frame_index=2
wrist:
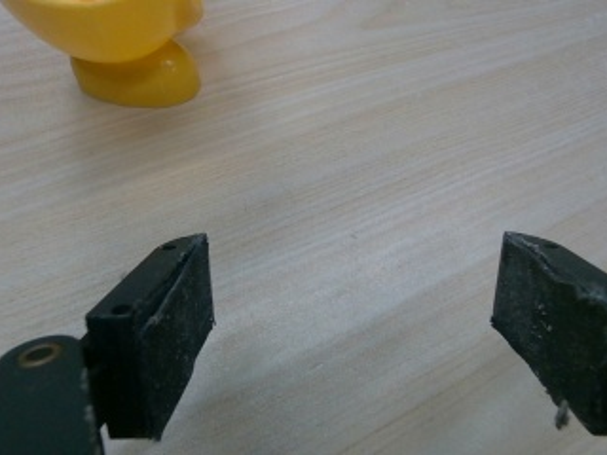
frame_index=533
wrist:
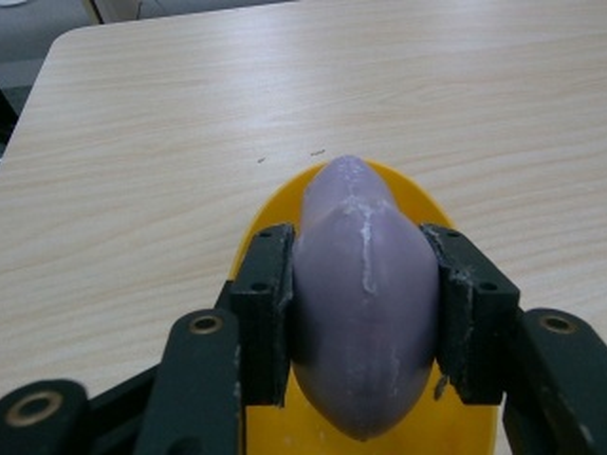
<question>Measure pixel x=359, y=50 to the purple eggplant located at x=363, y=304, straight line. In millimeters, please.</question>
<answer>Approx. 293mm</answer>
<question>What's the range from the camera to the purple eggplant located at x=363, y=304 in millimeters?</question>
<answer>Approx. 71mm</answer>
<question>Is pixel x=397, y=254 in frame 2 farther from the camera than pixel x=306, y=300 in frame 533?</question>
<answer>Yes</answer>
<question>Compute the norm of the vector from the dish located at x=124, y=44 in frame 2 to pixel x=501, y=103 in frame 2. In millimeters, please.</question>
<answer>Approx. 160mm</answer>
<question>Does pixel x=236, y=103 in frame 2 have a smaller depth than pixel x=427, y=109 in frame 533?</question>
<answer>Yes</answer>
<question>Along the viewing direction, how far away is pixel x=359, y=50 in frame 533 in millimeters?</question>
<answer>Approx. 319mm</answer>
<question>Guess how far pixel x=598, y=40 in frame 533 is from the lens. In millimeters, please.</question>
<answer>Approx. 312mm</answer>
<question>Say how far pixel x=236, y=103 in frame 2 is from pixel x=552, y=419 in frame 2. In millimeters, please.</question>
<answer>Approx. 161mm</answer>
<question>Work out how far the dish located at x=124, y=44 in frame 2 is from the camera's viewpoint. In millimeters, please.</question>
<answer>Approx. 136mm</answer>
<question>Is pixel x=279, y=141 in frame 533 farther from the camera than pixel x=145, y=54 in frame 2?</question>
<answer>Yes</answer>
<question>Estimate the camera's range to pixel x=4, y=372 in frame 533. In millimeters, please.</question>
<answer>Approx. 171mm</answer>
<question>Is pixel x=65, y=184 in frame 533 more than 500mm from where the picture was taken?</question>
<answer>No</answer>
